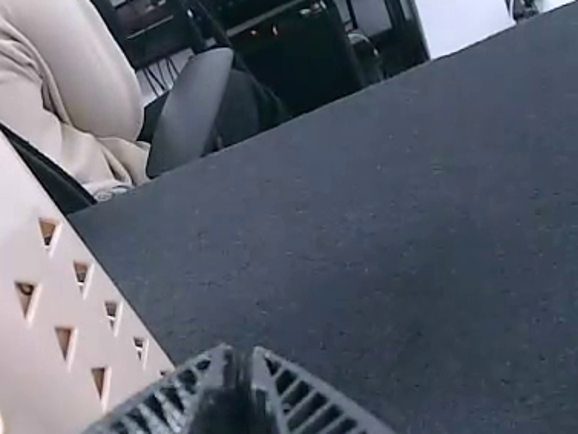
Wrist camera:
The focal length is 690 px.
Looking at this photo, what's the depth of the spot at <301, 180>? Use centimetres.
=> 37.2 cm, roughly.
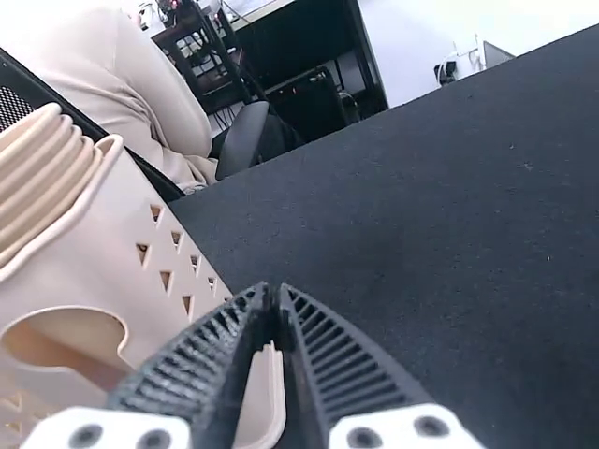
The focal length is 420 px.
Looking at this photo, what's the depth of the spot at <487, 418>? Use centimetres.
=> 19.0 cm, roughly.
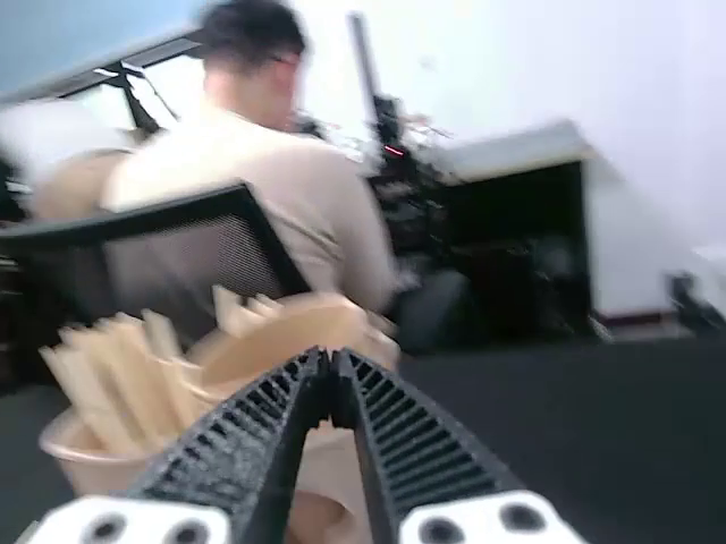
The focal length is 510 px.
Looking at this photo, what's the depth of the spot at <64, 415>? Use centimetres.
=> 57.7 cm, roughly.
